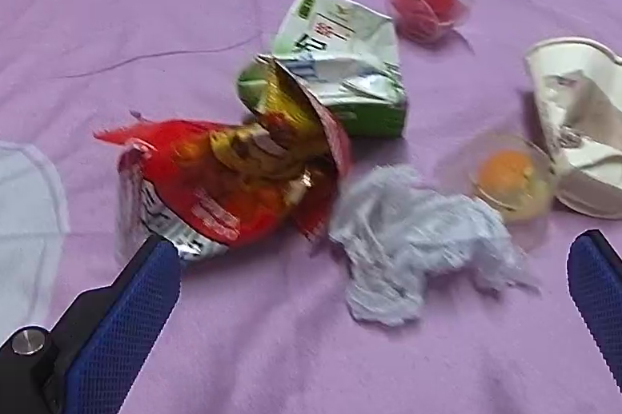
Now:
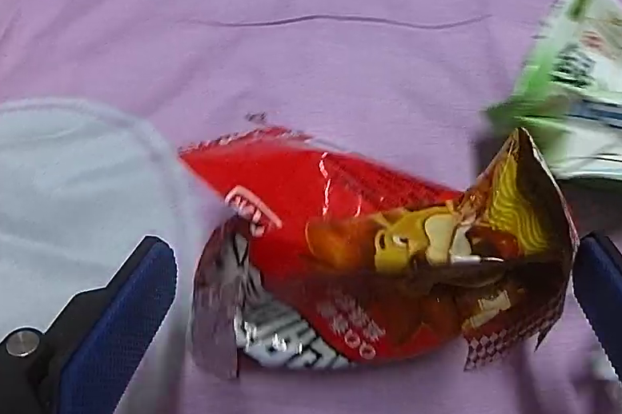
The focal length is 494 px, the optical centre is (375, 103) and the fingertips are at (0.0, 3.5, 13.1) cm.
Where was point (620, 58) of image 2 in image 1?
[352, 37]
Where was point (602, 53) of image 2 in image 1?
[334, 36]
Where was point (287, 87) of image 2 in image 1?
[120, 106]
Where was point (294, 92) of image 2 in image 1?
[124, 108]
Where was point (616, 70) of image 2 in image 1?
[349, 46]
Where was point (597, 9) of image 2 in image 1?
[324, 6]
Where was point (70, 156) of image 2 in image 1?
out of view
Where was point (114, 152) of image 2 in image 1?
[14, 165]
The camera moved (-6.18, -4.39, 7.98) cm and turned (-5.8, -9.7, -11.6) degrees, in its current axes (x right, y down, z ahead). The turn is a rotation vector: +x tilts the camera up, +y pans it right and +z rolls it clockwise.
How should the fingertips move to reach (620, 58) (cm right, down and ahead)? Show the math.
In image 1: (352, 37)
Lens distortion: too large to triangulate
Depth by eye ≈ 19.2 cm
Right of the camera ≈ 10.5 cm
Down from the camera ≈ -1.9 cm
Offset = (right, down, depth) − fingertips = (10.5, -1.9, 19.2) − (0.0, 3.5, 13.1) = (10.5, -5.4, 6.1) cm
Would the fingertips close on that exact spot? no
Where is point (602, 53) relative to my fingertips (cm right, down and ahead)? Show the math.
In image 1: (334, 36)
Lens distortion: too large to triangulate
Depth by eye ≈ 19.0 cm
Right of the camera ≈ 9.5 cm
Down from the camera ≈ -2.1 cm
Offset = (right, down, depth) − fingertips = (9.5, -2.1, 19.0) − (0.0, 3.5, 13.1) = (9.5, -5.6, 5.9) cm
Would the fingertips close on that exact spot? no
